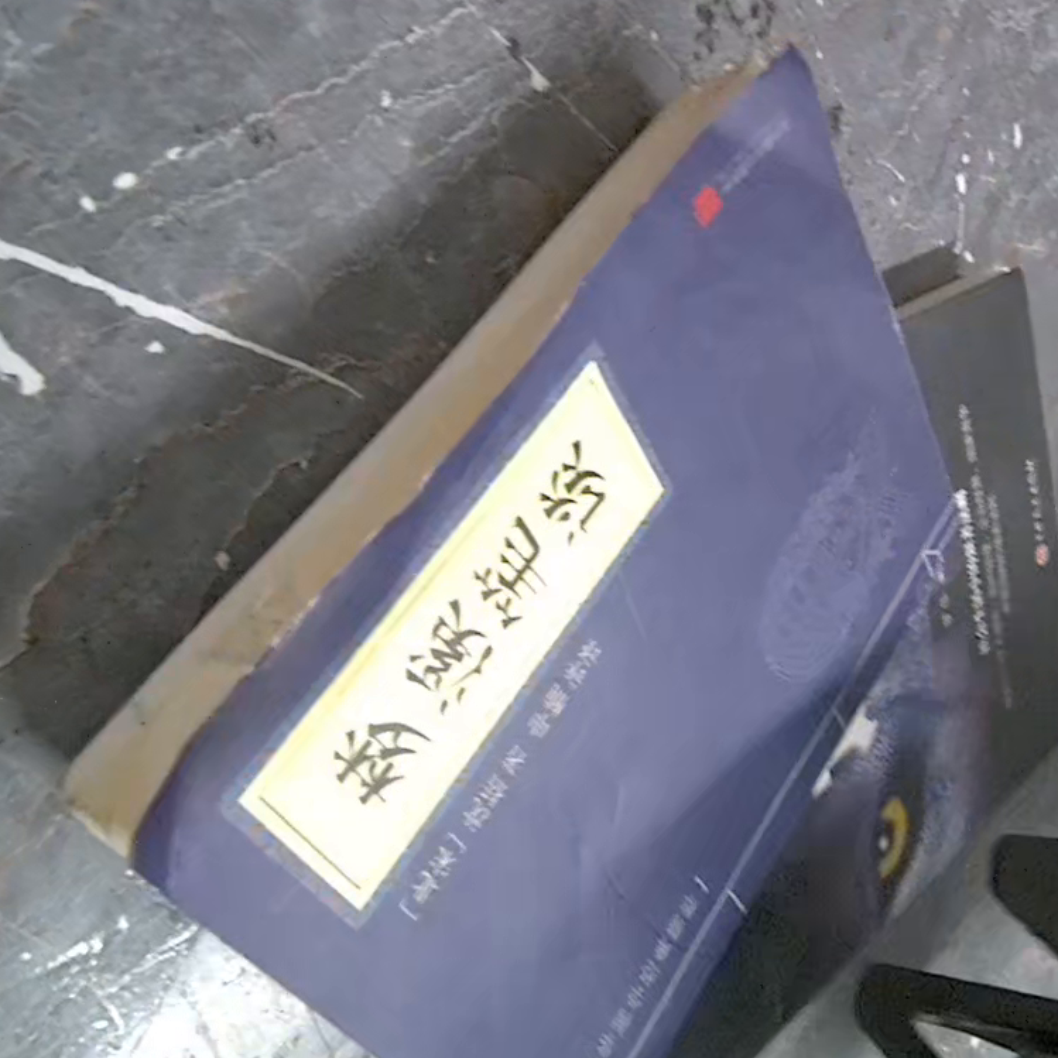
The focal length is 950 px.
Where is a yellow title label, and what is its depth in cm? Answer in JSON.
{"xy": [410, 711], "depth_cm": 15.6}
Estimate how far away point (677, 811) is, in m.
0.196
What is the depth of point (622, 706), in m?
0.184
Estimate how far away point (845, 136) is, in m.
0.252
